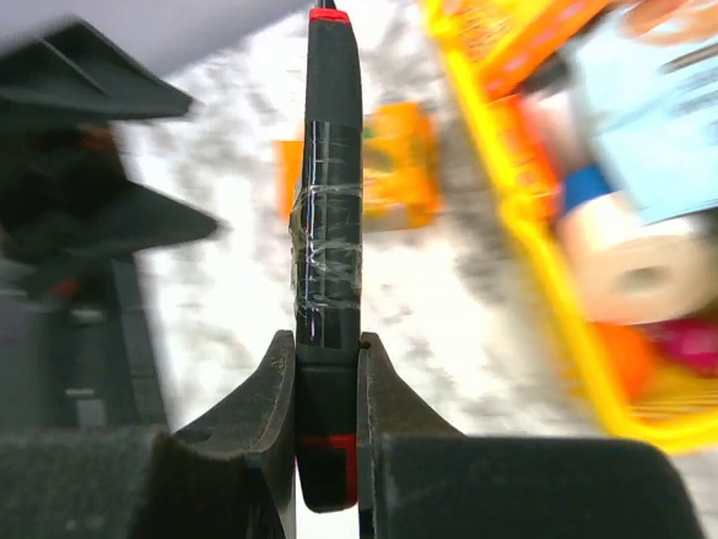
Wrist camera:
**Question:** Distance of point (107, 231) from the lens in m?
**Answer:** ~0.287 meters.

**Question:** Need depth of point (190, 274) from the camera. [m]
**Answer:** ~0.609 meters.

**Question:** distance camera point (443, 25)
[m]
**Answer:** ~0.346 meters.

